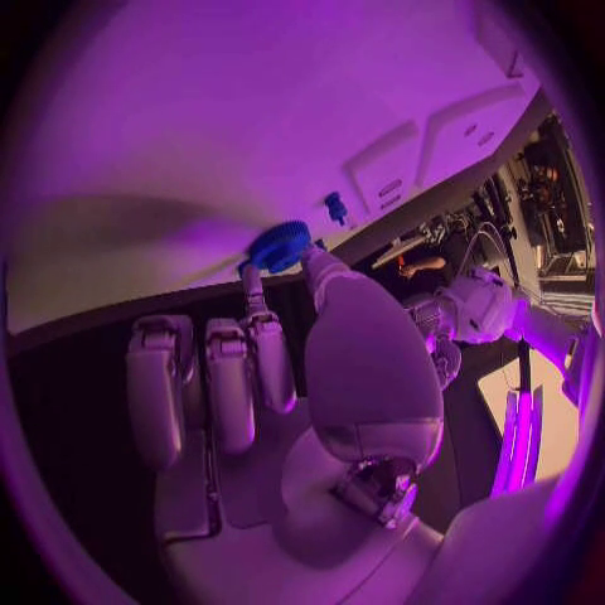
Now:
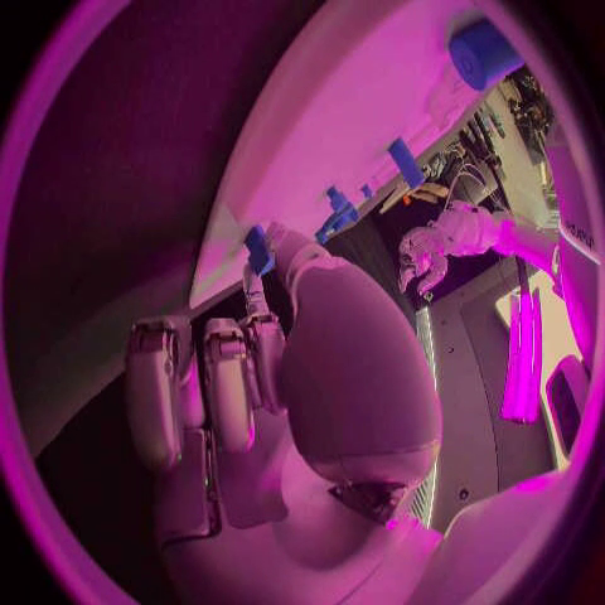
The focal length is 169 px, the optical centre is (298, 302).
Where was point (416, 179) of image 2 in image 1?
moved
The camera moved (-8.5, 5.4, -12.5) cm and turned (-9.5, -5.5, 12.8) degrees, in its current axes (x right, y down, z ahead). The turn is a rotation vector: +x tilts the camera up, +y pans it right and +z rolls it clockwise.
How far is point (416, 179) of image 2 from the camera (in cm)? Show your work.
In image 1: it moved, so can't triangulate
Estimated depth ≈ 10.7 cm
